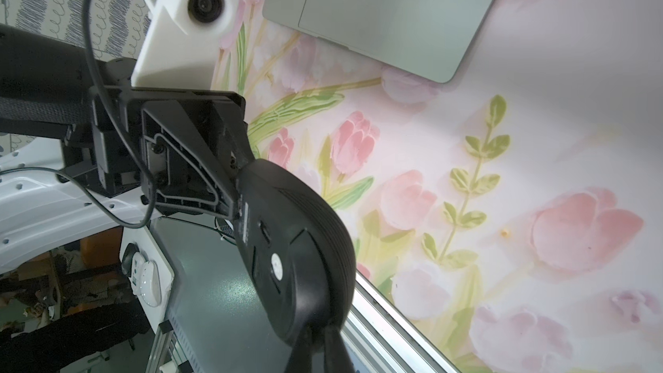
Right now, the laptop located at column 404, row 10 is 0.305 metres from the gripper tips.
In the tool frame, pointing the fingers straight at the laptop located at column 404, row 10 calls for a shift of 0.091 metres to the right and 0.121 metres up.
